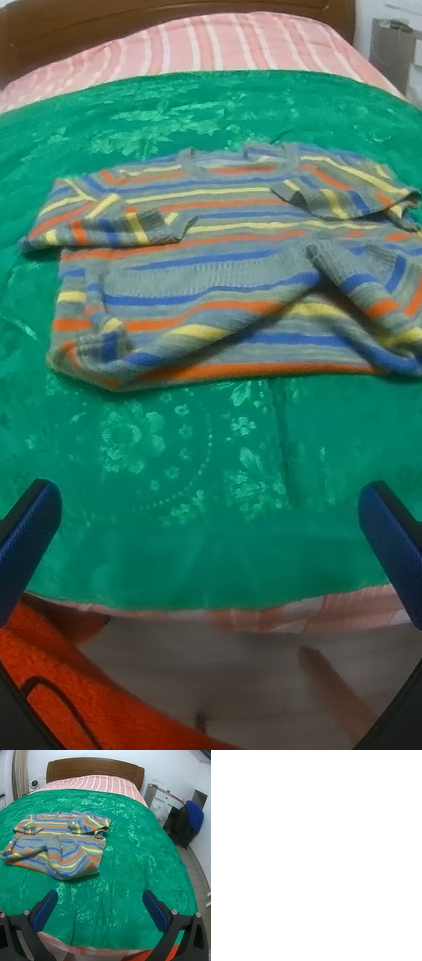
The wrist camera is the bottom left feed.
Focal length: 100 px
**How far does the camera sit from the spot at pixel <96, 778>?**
about 119.8 centimetres

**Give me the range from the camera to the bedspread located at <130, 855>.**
about 31.9 centimetres

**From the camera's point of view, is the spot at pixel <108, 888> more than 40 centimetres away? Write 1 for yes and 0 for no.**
0

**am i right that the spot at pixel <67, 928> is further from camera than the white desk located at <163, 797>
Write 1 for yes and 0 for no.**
0

